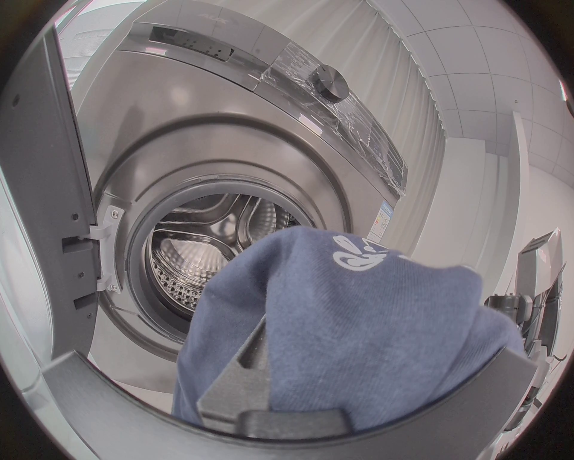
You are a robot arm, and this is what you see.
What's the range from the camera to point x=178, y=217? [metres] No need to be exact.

0.41 m.

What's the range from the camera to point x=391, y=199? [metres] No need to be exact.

0.31 m.

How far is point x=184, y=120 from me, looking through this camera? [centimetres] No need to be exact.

13 cm.

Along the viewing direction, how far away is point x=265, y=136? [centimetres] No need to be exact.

17 cm.

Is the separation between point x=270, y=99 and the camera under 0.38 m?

Yes.

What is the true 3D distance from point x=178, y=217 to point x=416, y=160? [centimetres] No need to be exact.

197 cm.

